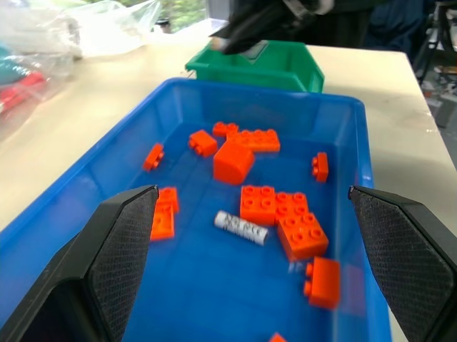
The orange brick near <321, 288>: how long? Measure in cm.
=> 3.2 cm end to end.
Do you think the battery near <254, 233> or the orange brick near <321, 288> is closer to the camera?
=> Going with the orange brick.
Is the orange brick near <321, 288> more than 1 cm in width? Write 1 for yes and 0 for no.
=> 1
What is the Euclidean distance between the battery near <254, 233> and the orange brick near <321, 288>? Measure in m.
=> Just about 0.064 m.
